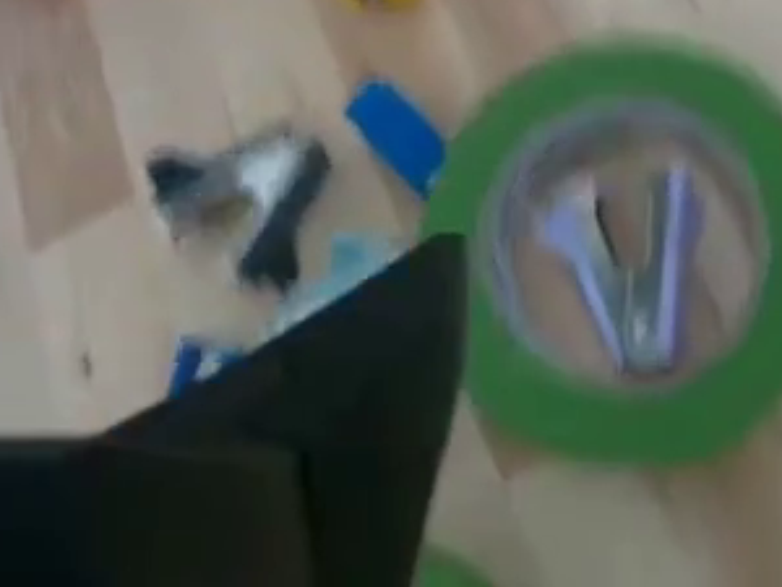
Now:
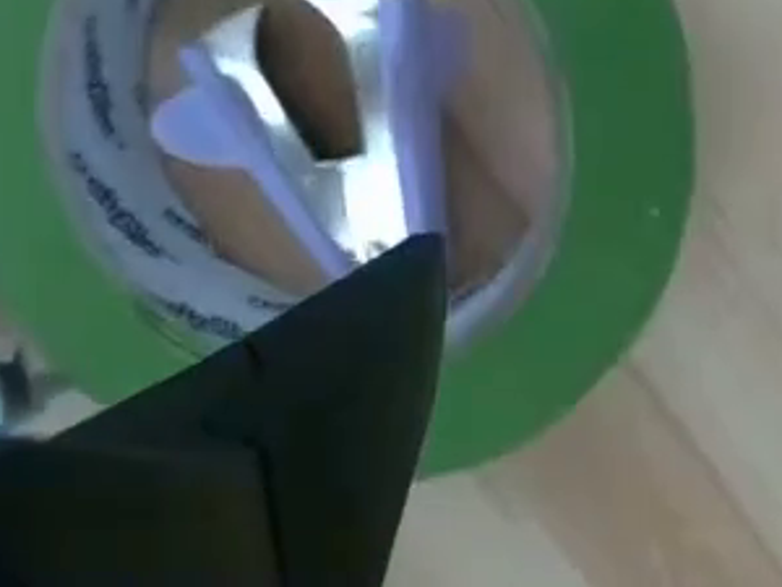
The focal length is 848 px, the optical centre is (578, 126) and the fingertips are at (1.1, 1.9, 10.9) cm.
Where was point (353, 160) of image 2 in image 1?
[635, 270]
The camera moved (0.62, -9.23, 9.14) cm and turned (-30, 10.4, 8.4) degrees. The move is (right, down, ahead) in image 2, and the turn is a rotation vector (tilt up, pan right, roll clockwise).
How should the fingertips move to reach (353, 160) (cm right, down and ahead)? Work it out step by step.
In image 1: (635, 270)
Lens distortion: small
With the camera's turn undone = (635, 270) rotated by (30, -10.4, -8.4) degrees = (463, -187)
Disparity in y = -187 - 160 = -347 px
Pixels from centre = -187 - 126 = -313 px
Depth = (focal length * move down - pixels from centre * move ahead) / disparity = (848 * (-9.23) - (-313) * 9.14) / (-347) = (-7827.04 - (-2860.82)) / (-347) = -4966.22 / (-347) = 14.3 cm
Right of the camera = (x - centre x) * depth / focal length = (353 - 578) * 14.3 / 848 = -3.8 cm
Down from the camera = (y - centre y) * depth / focal length = (160 - 126) * 14.3 / 848 = 0.6 cm
From the fingertips = (right, down, depth) - fingertips = (-3.8, 0.6, 14.3) - (1.1, 1.9, 10.9) = (-4.9, -1.3, 3.4) cm
Between the fingers? no
